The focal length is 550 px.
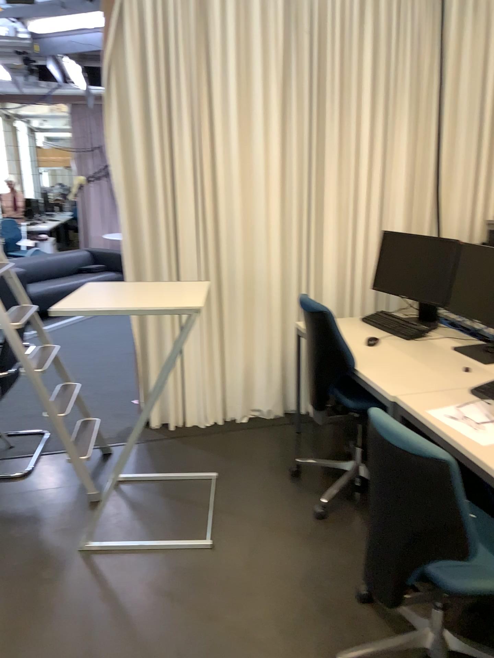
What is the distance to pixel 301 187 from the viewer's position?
3355 millimetres

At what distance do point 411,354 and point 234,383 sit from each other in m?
1.34

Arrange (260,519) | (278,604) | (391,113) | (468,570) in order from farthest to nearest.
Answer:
(391,113) → (260,519) → (278,604) → (468,570)

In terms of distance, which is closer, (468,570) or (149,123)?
(468,570)

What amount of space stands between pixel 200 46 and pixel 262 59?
1.18 feet

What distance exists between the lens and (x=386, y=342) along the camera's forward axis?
2.83 metres

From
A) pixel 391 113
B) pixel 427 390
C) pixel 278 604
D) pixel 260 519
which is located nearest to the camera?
pixel 278 604

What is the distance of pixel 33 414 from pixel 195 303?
2168mm

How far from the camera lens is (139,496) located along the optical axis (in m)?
2.78

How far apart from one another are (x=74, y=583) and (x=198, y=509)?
0.67 meters

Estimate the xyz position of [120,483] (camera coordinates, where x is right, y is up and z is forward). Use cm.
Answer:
(-64, -83, 281)

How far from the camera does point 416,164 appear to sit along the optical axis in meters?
3.51

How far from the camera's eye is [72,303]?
2.30 meters

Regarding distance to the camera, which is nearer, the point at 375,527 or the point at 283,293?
the point at 375,527

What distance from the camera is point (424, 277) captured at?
301 cm

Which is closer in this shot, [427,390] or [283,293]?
[427,390]

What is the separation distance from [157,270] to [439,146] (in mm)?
1955

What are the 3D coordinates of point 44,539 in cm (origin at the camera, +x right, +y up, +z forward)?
(-92, -99, 248)

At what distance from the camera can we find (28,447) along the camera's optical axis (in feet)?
10.9

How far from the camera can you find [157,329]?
3498 mm

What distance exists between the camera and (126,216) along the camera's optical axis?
3.27 m

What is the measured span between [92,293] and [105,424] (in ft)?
5.08

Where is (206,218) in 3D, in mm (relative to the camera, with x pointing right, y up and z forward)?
(-242, 624, 3305)
